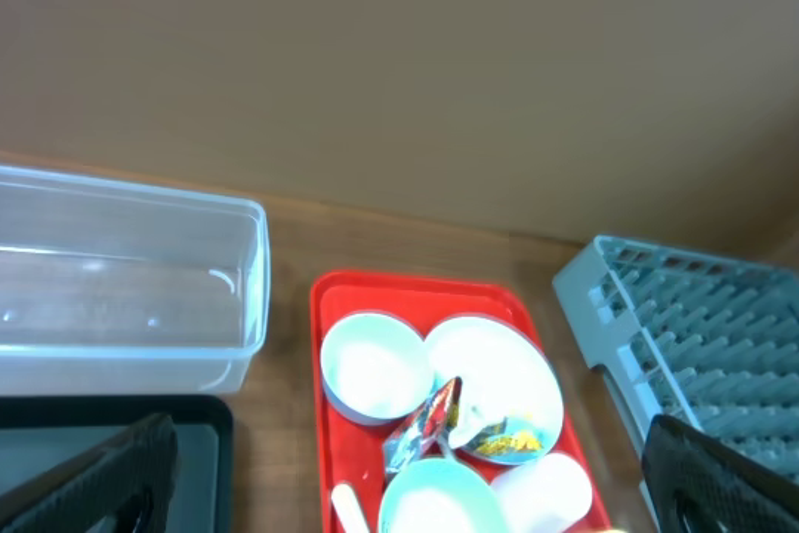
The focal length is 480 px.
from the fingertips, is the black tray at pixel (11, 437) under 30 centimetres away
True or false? false
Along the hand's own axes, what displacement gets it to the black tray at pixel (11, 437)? left 31.7 centimetres; down 21.1 centimetres; forward 20.4 centimetres
